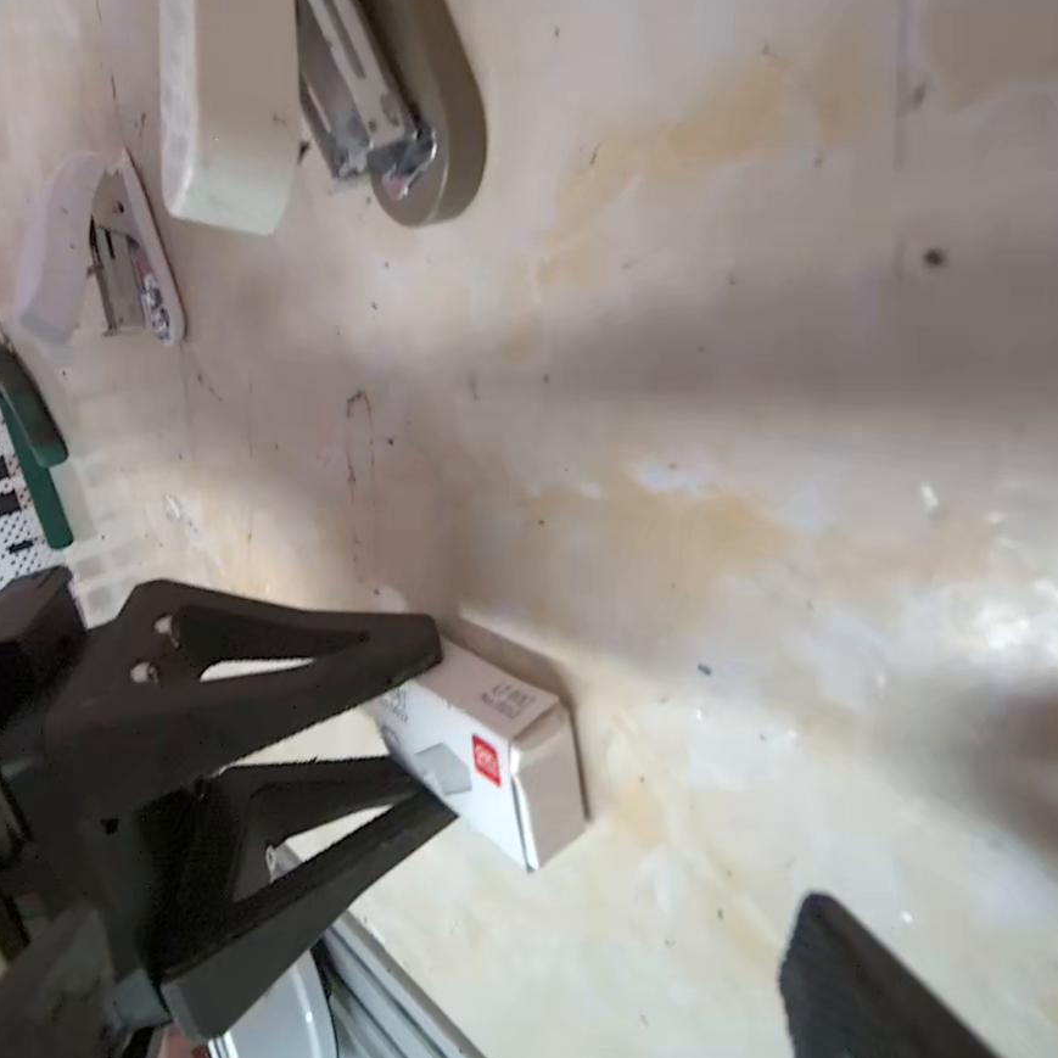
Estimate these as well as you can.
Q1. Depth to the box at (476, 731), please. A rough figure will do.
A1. 0.17 meters

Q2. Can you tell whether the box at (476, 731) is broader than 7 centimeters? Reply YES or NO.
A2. NO

